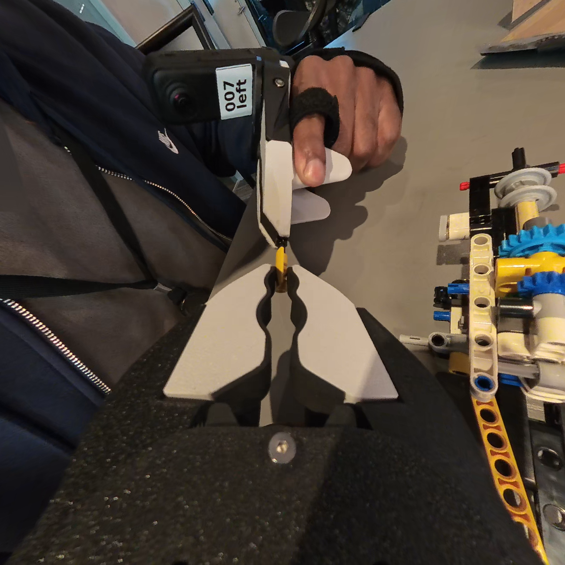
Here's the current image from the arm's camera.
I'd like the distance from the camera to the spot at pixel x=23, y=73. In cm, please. 19.9 cm.
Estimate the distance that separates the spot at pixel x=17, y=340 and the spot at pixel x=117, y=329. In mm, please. 58 mm.
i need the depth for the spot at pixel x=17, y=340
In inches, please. 6.2 in.
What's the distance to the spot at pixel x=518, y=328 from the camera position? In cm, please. 8.6 cm.
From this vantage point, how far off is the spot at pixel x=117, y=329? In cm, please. 20.6 cm.
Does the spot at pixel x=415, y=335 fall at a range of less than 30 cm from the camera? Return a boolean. True
